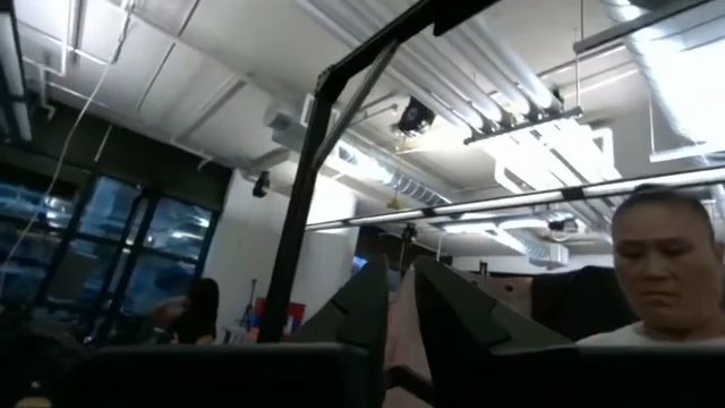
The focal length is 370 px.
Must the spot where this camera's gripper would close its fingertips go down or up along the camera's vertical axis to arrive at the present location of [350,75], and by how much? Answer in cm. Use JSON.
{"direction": "up", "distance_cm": 26.5}

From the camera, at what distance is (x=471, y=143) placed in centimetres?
205.8

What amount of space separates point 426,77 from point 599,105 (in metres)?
1.150

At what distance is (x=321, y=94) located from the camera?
703 mm

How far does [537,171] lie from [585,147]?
0.355 meters

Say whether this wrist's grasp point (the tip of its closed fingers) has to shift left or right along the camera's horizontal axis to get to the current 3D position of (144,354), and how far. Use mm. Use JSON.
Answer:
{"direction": "left", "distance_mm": 31}

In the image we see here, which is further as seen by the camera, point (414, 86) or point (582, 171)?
point (582, 171)

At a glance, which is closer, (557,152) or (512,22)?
(512,22)

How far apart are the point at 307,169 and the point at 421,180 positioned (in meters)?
2.383

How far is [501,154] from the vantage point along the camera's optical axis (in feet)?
7.377

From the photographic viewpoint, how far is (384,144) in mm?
2896

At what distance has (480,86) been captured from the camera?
184.9cm

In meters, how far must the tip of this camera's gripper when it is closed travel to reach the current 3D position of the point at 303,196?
0.581

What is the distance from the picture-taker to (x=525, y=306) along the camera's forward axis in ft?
4.707

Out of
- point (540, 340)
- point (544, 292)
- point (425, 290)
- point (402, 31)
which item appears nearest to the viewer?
point (540, 340)

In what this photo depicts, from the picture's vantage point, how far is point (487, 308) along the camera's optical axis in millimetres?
70

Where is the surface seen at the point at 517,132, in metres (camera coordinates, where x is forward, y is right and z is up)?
(1.945, 0.803, 0.400)

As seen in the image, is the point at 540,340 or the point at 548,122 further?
the point at 548,122

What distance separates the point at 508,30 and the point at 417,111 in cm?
67.0

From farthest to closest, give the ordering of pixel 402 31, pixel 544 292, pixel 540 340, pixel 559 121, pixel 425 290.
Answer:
pixel 559 121 > pixel 544 292 > pixel 402 31 > pixel 425 290 > pixel 540 340

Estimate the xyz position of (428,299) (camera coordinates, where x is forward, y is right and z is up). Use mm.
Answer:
(86, 15, -22)

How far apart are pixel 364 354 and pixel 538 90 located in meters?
1.923

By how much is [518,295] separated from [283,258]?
1.162m

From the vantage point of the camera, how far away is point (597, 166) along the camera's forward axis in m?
2.198

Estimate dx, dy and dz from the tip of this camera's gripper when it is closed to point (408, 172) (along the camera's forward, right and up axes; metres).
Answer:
(2.798, 0.323, 0.291)

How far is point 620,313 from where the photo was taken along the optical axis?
3.910 feet

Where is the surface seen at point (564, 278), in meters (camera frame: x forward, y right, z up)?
(1.376, 0.749, -0.268)
